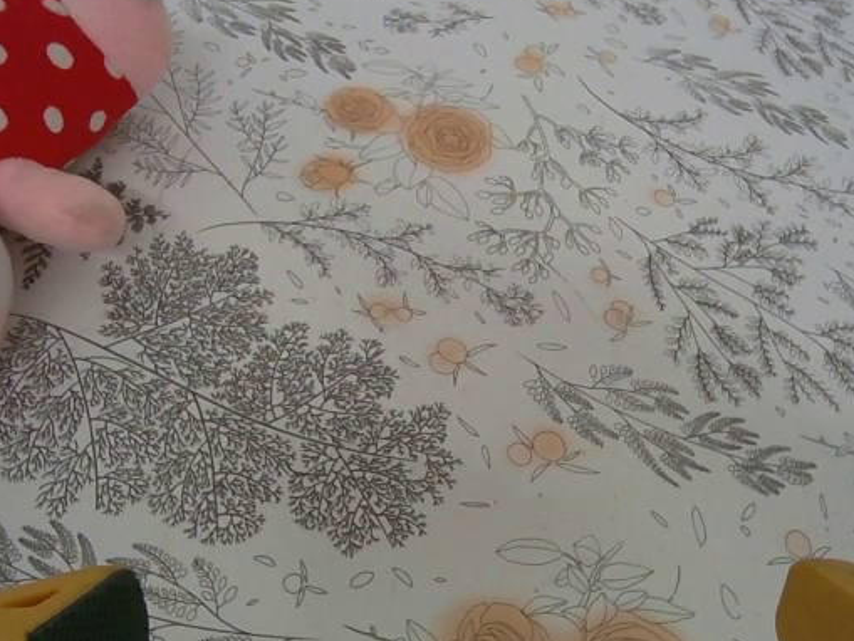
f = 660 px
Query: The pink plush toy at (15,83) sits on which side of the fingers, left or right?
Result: left
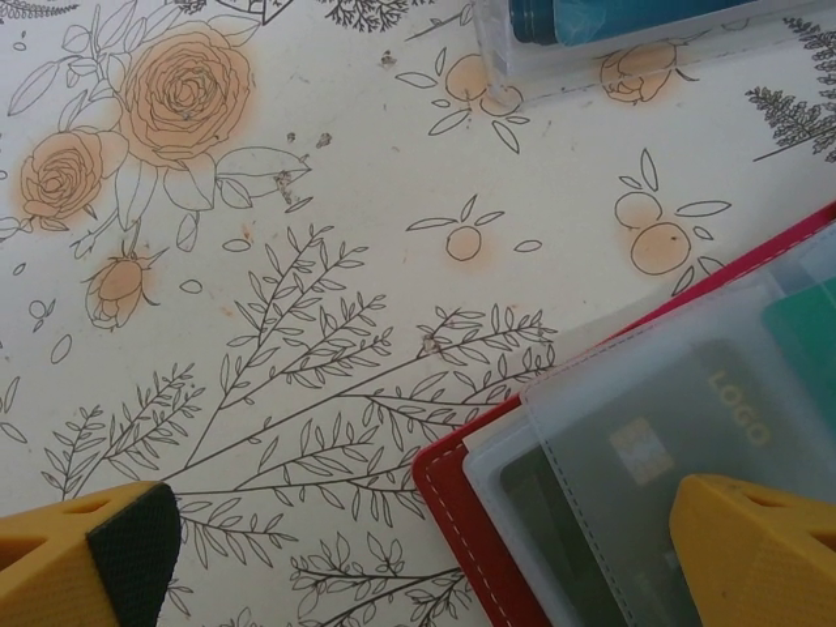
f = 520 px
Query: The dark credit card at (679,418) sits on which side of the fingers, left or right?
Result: right
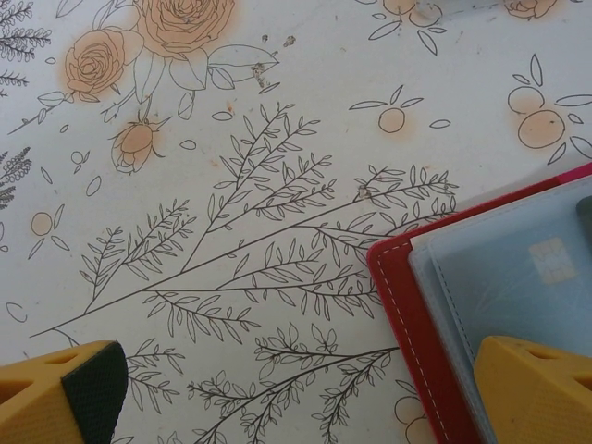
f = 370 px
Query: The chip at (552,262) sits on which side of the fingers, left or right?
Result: right
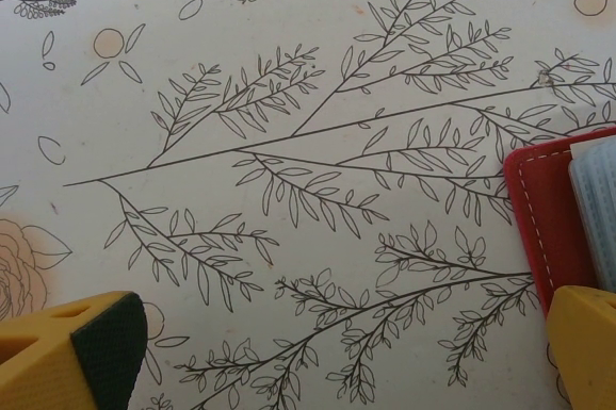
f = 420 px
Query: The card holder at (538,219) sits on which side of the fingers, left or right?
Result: right
